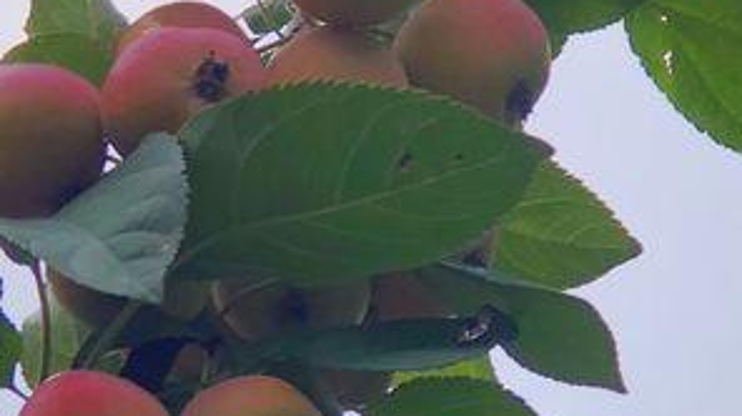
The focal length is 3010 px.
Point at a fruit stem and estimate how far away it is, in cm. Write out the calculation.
Location: (43, 317)
Endpoints: (36, 261), (48, 377)
Apparent span = √((48 − 36)² + (377 − 261)²) = 117 px
Real span ≈ 2.2 cm
Depth = focal length × real span ÷ apparent span = 3010 × 2.2 ÷ 117 = 56.6 cm
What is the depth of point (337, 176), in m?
0.56
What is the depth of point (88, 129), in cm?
57.7
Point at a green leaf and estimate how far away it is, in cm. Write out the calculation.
Location: (344, 181)
Endpoints: (191, 196), (545, 154)
Apparent span = √((545 − 191)² + (196 − 154)²) = 356 px
Real span ≈ 6.6 cm
Depth = focal length × real span ÷ apparent span = 3010 × 6.6 ÷ 356 = 55.8 cm
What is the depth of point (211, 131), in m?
0.56
